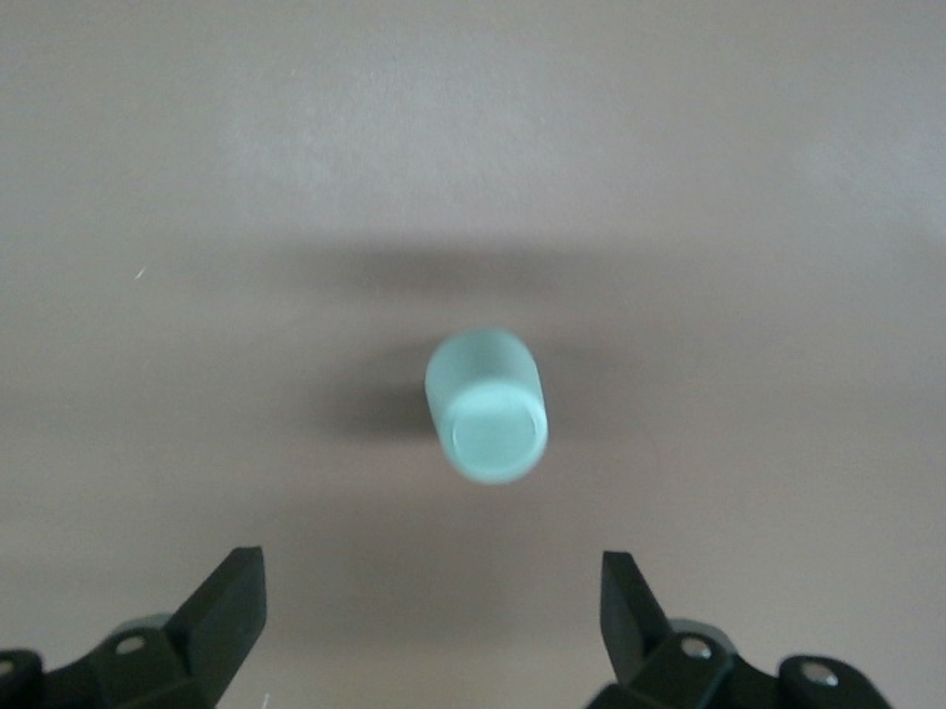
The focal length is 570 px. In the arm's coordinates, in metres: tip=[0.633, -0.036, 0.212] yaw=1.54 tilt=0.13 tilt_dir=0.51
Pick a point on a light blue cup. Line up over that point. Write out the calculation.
Light blue cup: at (484, 387)
Spot straight below the gripper: (434, 396)
Gap right in the picture ≈ 0.026 m
Gap up in the picture ≈ 0.013 m
Picture right, in the arm's axes = (cos(yaw), sin(yaw)) = (cos(1.54), sin(1.54)) = (0.031, 1.000)
Picture up, in the arm's axes = (-sin(yaw), cos(yaw)) = (-1.000, 0.031)
Move = gap right * picture right + gap up * picture up = 0.026 * (0.031, 1.000) + 0.013 * (-1.000, 0.031) = (-0.012, 0.026) m
Target = tip + move = (0.633, -0.036) + (-0.012, 0.026) = (0.621, -0.010) m
Length of the move = sqrt((-0.012)^2 + 0.026^2) = 0.029 m
Lined up already (within 0.02 m)? 0.029 >= 0.02, so no
